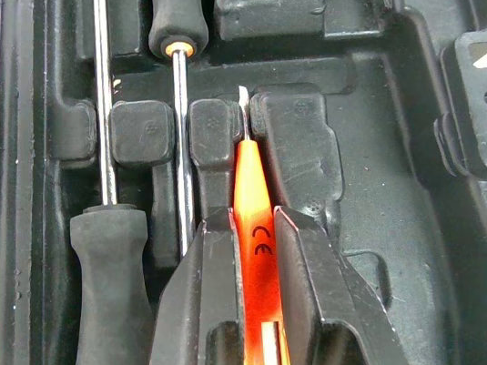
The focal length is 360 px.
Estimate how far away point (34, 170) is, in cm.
10.1
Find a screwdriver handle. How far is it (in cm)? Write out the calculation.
Location: (179, 22)
Edge pixels: (153, 19), (204, 19)
Span in the image = 204 − 153 = 51 px
Actual span ≈ 1.6 cm
Depth = focal length × actual span / span in the image = 360 × 1.6 / 51 = 11.3 cm
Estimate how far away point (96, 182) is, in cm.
11.0
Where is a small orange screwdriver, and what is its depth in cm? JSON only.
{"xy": [266, 363], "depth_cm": 9.6}
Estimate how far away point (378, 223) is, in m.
0.117
